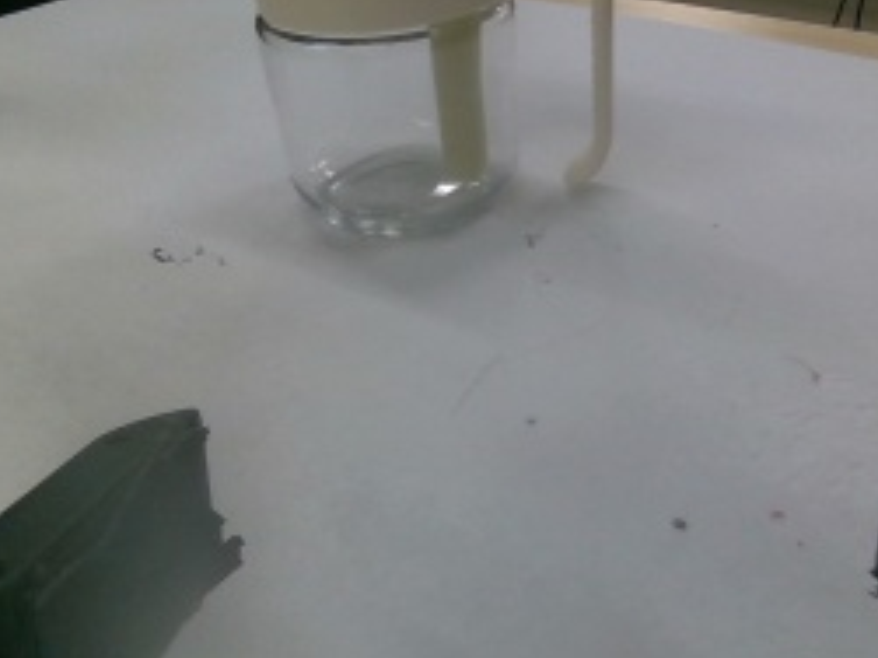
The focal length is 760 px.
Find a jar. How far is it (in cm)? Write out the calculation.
Position in the image: (390, 120)
Endpoints: (274, 106), (512, 106)
Apparent span = 512 - 274 = 238 px
Actual span ≈ 7.9 cm
Distance from the camera = focal length · actual span / apparent span = 760 · 7.9 / 238 = 25.2 cm
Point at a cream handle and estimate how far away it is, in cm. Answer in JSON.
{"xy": [603, 82], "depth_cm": 25.2}
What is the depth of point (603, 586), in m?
0.157
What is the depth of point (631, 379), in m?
0.204
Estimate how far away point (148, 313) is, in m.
0.241
